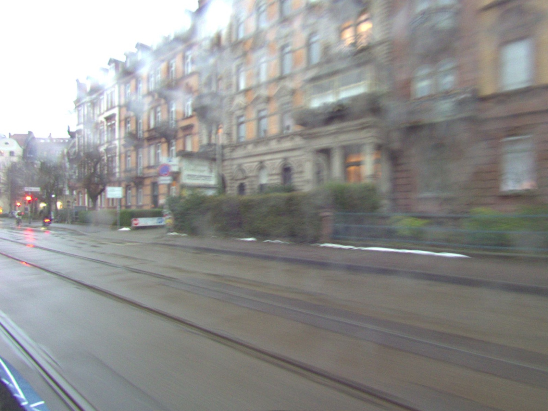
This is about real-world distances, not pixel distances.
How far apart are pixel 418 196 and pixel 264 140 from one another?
35.1ft

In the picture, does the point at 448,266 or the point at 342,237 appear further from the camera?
the point at 342,237

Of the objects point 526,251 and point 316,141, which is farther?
point 316,141

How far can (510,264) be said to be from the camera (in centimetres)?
847

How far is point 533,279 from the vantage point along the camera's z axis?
22.4ft

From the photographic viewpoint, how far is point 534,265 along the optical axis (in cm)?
821

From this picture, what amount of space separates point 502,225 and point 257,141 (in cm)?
1642

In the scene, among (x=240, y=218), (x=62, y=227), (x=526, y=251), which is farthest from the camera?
(x=62, y=227)

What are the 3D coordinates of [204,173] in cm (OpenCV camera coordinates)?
(-425, -191, 2093)

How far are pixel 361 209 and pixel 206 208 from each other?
7.69 m

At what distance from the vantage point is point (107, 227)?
2721 centimetres

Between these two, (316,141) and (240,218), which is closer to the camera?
(240,218)

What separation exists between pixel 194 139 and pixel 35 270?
820 inches

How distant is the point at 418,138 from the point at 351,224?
232 inches

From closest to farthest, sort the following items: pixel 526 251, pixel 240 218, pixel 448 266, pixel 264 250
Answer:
pixel 448 266 → pixel 526 251 → pixel 264 250 → pixel 240 218

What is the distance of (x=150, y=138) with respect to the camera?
3325 centimetres

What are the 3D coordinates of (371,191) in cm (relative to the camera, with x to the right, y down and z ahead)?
(421, -57, 1468)

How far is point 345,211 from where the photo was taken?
13.1 metres

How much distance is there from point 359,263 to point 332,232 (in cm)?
341

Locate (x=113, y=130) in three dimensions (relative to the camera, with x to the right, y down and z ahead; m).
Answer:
(-18.45, -8.36, 39.61)

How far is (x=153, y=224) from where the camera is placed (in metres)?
25.2

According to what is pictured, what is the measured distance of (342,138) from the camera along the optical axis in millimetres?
16808

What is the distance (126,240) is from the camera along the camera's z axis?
18758mm
